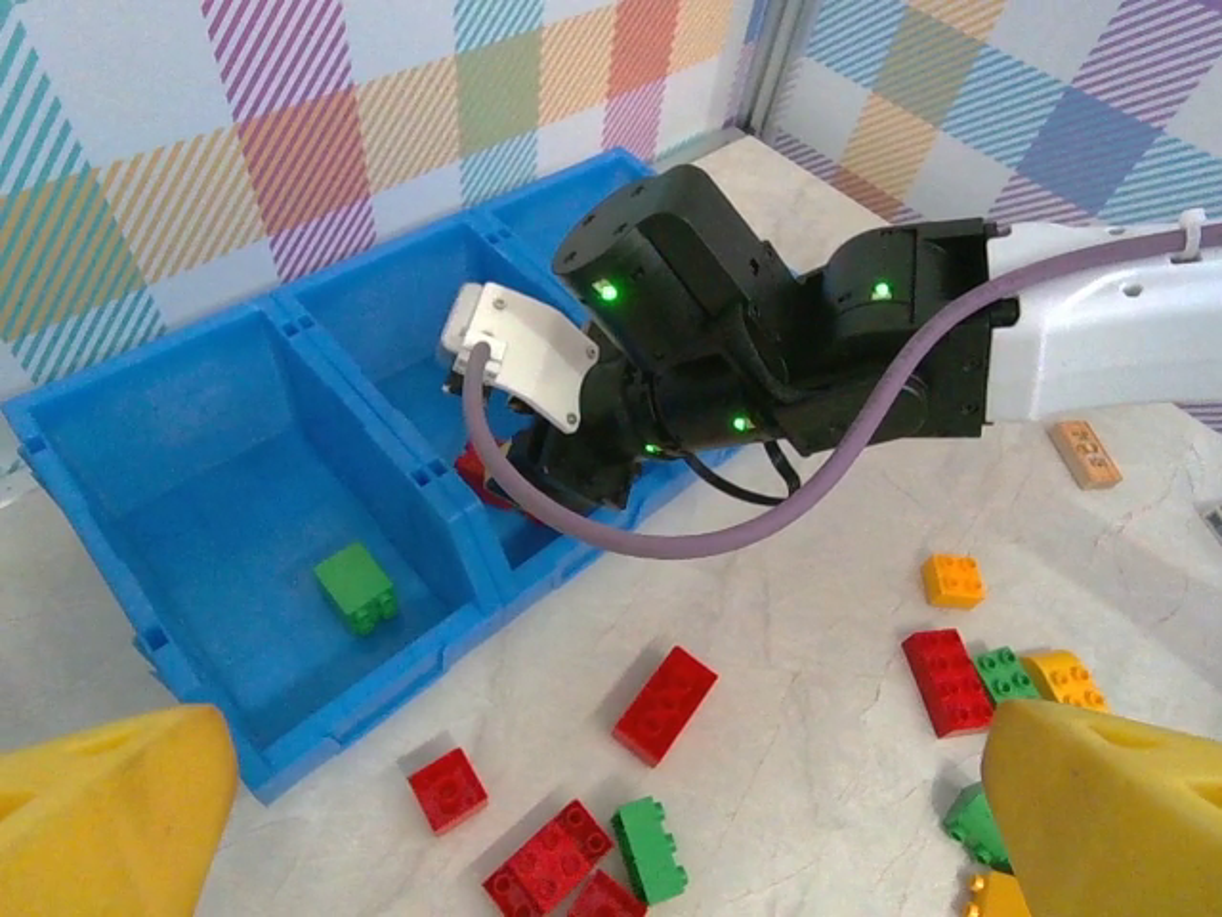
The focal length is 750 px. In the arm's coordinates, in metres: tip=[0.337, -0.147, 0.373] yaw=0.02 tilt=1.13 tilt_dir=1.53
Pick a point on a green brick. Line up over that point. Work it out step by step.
Green brick: pixel (356, 585)
Where the gripper would land: below the image
Error right in the image ~ -0.108 m
Error up in the image ~ 0.186 m
Image right, in the arm's axes = (cos(yaw), sin(yaw)) = (cos(0.02), sin(0.02)) = (1.000, 0.020)
Image up, in the arm's axes = (-sin(yaw), cos(yaw)) = (-0.020, 1.000)
Move = error right * image right + error up * image up = -0.108 * (1.000, 0.020) + 0.186 * (-0.020, 1.000) = (-0.112, 0.184) m
Target = tip + move = (0.337, -0.147) + (-0.112, 0.184) = (0.225, 0.037) m
Distance to move = sqrt((-0.112)**2 + 0.184**2) = 0.215 m
Lined up to begin with (within 0.02 m)? 0.215 >= 0.02, so no
